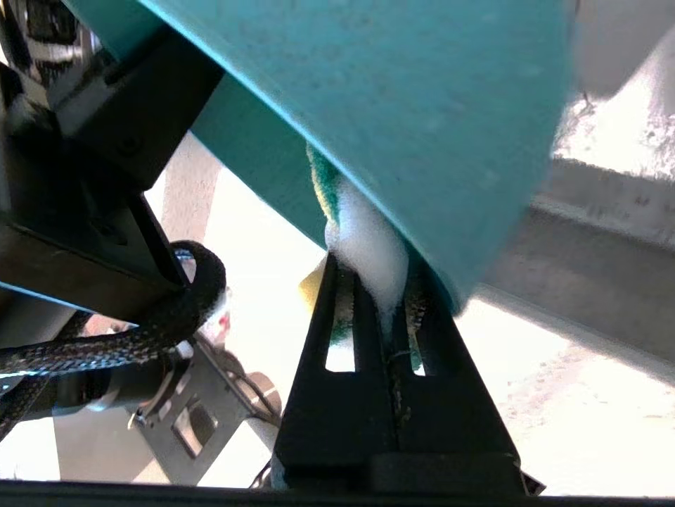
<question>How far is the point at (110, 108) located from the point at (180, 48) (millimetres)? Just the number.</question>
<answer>23</answer>
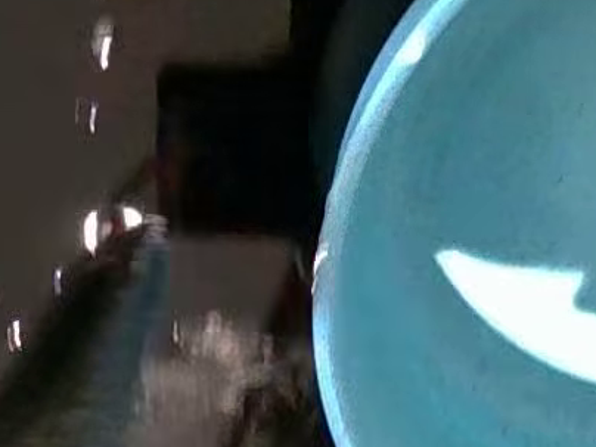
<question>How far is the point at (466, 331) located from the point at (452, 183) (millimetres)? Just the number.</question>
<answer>27</answer>
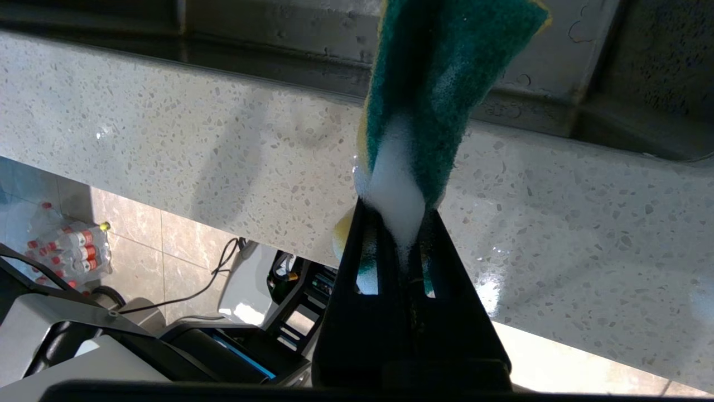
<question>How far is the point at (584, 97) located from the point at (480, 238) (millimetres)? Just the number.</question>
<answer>234</answer>
